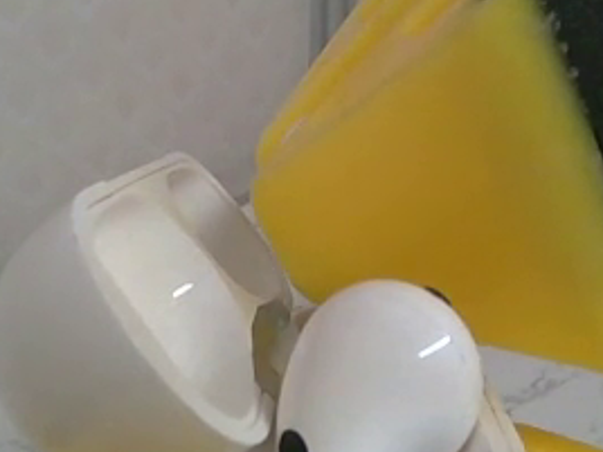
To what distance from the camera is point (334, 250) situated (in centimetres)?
8.6

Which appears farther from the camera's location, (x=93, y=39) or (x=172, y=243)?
(x=93, y=39)

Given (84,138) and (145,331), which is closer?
(145,331)

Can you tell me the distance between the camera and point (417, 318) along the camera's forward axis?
6.3 cm

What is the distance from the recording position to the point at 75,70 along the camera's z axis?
0.696 metres

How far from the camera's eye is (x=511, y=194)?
0.069 metres

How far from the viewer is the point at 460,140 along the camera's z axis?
6.9 centimetres

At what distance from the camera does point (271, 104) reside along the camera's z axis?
89.5 cm

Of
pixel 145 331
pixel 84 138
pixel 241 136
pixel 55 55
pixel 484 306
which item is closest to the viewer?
pixel 145 331

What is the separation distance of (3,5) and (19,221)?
0.172m

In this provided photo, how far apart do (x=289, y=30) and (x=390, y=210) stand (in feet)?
2.678

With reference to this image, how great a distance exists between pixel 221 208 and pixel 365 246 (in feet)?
0.050

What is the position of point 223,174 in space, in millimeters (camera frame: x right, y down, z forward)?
(-75, -52, 878)

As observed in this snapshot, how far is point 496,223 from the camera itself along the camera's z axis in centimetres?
7.1

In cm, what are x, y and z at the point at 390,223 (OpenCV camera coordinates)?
(0.8, 0.0, 7.9)

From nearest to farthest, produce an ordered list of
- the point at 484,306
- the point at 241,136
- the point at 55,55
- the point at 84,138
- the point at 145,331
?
the point at 145,331
the point at 484,306
the point at 55,55
the point at 84,138
the point at 241,136

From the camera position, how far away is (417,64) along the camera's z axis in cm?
6.8

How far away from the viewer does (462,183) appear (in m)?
0.071

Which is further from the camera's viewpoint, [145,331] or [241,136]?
[241,136]

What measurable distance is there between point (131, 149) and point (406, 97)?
2.362ft

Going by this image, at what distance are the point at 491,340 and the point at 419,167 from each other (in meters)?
0.018

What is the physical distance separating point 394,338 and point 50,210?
2.295 ft

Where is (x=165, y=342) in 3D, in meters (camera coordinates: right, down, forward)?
(-0.009, 0.008, 0.059)
